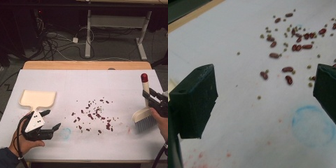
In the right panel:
How far does point (220, 122) sit from point (335, 16)? (Unit: centimeters) -> 29.5 cm
Estimate how far from the lens point (335, 16) is. (Unit: centimeters) -> 29.5 cm
How far away from the viewer does point (220, 122) sit? (Unit: centimeters) -> 19.3 cm
how far away is point (234, 102) from the camera in this shot
(Unit: centimeters) -> 20.9 cm
What is the depth value of point (302, 56)? (Unit: centimeters) -> 24.0 cm
How far back from the lens is point (169, 37)? (Unit: centimeters) -> 36.8 cm
What's the camera depth reading for point (270, 97)? (Unit: centimeters) -> 20.2 cm
